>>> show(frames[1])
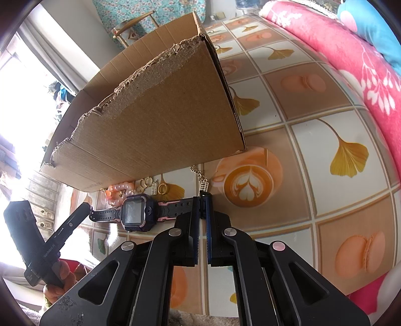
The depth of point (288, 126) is 12.4 cm.
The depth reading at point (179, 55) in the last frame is 6.0 cm.
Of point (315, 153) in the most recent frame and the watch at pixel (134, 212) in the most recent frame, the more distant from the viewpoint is the watch at pixel (134, 212) in the most recent frame.
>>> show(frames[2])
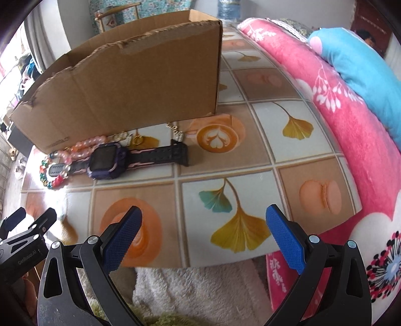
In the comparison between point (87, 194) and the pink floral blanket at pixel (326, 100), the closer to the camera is point (87, 194).
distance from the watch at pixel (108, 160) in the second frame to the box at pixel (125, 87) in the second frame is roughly 7.8 cm
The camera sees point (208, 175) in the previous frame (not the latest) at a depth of 13.6 cm.
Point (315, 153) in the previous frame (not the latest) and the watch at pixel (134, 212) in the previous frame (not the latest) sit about 16.9 cm from each other.
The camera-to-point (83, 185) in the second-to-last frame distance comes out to 16.7 cm.
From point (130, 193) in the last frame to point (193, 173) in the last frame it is 6.6 cm.
